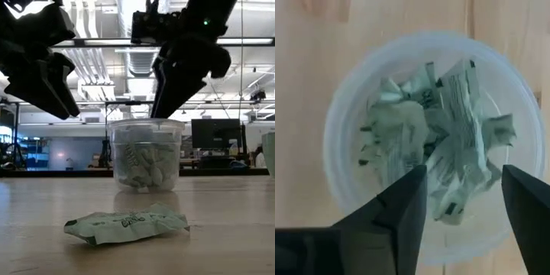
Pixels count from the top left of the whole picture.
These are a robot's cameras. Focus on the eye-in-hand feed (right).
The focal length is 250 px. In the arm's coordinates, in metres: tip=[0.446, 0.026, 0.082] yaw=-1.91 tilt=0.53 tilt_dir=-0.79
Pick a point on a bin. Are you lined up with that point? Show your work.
Bin: pixel (374, 202)
Going straight down, the gripper lands at: (458, 176)
Offset right in the image ≈ -0.040 m
Offset up in the image ≈ -0.004 m
Image right, in the arm's axes = (cos(yaw), sin(yaw)) = (cos(-1.91), sin(-1.91)) = (-0.333, -0.943)
Image up, in the arm's axes = (-sin(yaw), cos(yaw)) = (0.943, -0.333)
Move = offset right × image right + offset up × image up = -0.040 × (-0.333, -0.943) + (-0.004) × (0.943, -0.333) = (0.010, 0.039) m
Target = tip + move = (0.446, 0.026) + (0.010, 0.039) = (0.456, 0.065) m
Length of the move = √(0.010² + 0.039²) = 0.040 m
Lined up (within 0.02 m)? 0.040 ≥ 0.02, so no
